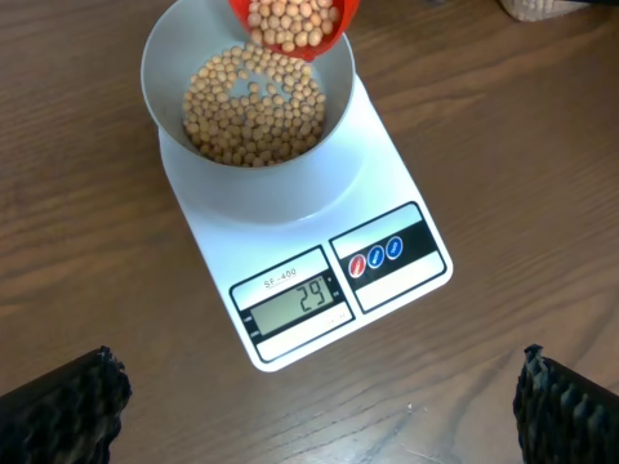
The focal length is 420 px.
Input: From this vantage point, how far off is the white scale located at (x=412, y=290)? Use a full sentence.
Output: The distance from the camera to the white scale located at (x=412, y=290) is 0.288 metres.
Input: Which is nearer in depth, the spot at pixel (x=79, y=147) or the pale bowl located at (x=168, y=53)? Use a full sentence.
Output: Measured from the camera, the closer of the spot at pixel (x=79, y=147) and the pale bowl located at (x=168, y=53) is the pale bowl located at (x=168, y=53).
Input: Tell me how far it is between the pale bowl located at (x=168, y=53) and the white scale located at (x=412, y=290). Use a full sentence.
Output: Taking depth into account, the pale bowl located at (x=168, y=53) and the white scale located at (x=412, y=290) are 0.216 metres apart.
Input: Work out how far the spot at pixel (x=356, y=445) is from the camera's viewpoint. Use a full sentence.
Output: The distance from the camera to the spot at pixel (x=356, y=445) is 0.280 metres.
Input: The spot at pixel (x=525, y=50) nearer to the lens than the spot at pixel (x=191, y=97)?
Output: no
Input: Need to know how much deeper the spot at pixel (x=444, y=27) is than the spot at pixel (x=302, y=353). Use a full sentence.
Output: The front-to-back separation from the spot at pixel (x=302, y=353) back to the spot at pixel (x=444, y=27) is 0.071 metres.
